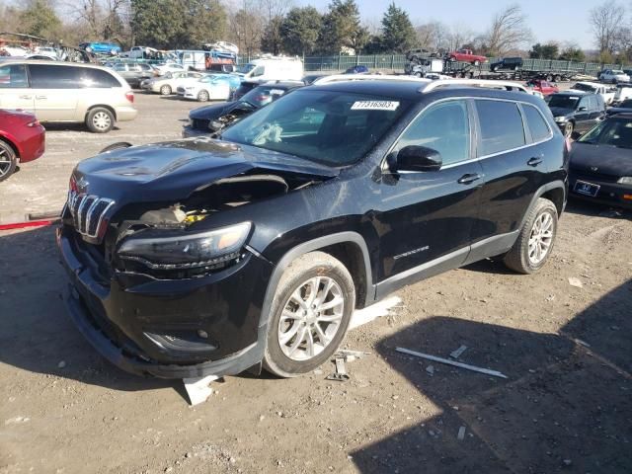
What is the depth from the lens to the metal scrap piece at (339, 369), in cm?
350.0
